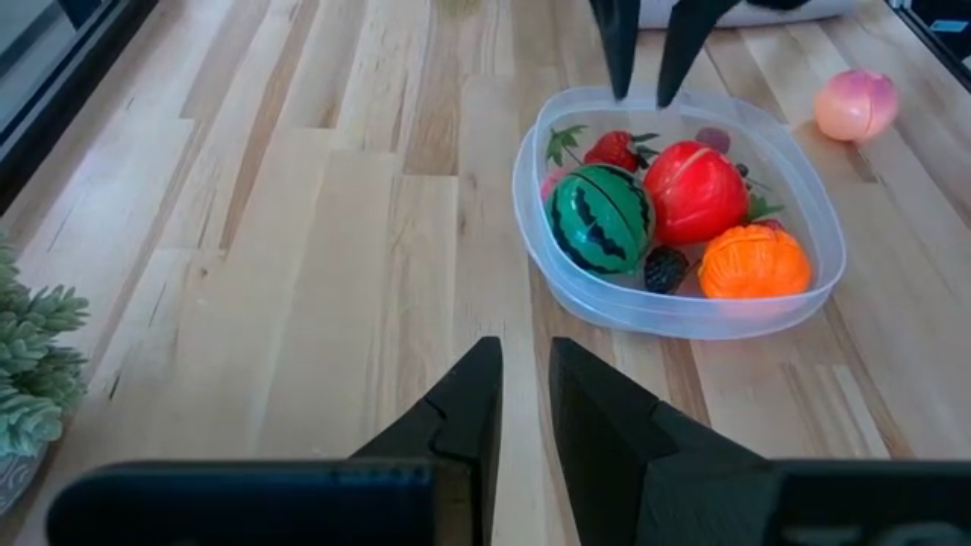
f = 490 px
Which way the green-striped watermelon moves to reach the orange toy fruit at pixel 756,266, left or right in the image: right.
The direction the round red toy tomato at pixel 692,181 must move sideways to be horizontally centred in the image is left.
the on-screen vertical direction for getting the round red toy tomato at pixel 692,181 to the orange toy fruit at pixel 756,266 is down
